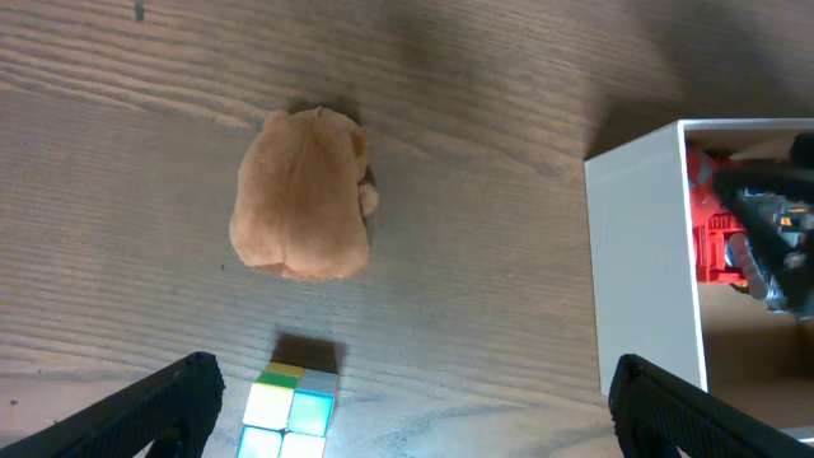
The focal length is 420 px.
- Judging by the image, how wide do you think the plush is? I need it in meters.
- 0.094 m
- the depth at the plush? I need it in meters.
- 0.226 m
